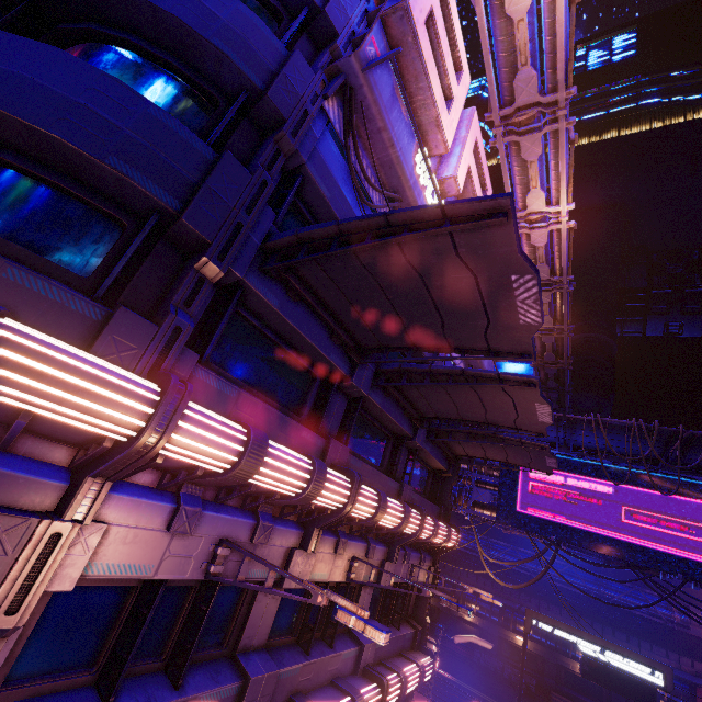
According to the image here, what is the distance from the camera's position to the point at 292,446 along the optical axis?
7.45 metres

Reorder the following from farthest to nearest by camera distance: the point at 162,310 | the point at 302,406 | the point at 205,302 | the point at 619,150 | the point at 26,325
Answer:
the point at 619,150, the point at 302,406, the point at 205,302, the point at 162,310, the point at 26,325

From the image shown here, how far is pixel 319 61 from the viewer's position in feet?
24.2

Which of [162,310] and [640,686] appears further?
[640,686]

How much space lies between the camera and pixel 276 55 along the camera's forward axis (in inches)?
257

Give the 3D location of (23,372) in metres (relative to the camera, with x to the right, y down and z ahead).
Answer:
(-3.12, 0.20, 3.34)

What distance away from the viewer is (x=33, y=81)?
4543mm

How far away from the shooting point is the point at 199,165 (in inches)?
211

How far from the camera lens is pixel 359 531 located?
9.64 meters

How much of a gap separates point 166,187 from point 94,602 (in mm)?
6123

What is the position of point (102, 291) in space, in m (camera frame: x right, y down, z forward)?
(-3.20, -0.77, 4.52)

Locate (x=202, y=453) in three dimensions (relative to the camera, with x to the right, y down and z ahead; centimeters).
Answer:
(-202, 140, 478)

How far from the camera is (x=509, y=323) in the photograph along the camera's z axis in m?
6.32

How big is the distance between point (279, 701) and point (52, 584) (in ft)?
20.6

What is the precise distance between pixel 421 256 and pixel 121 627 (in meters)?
7.30

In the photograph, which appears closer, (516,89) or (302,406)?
(302,406)

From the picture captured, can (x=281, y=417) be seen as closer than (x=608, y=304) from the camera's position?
Yes

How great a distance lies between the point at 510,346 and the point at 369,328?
9.98 feet

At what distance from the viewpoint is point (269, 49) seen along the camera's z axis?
6434 mm

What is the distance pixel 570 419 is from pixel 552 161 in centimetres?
1138

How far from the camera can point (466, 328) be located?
275 inches

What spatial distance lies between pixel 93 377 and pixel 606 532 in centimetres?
2252

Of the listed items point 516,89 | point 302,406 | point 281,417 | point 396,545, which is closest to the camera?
point 281,417
